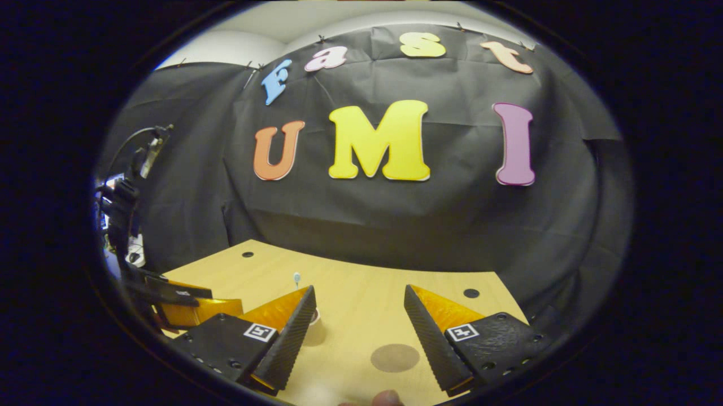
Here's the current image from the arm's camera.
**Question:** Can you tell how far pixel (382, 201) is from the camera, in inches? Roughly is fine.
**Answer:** 22in

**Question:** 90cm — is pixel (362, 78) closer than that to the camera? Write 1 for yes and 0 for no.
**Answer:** 1

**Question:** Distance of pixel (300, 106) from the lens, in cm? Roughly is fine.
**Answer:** 64cm

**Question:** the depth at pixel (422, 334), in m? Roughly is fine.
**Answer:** 0.09m

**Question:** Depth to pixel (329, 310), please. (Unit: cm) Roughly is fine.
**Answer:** 35cm

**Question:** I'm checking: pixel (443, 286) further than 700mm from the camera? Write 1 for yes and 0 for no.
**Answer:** 0

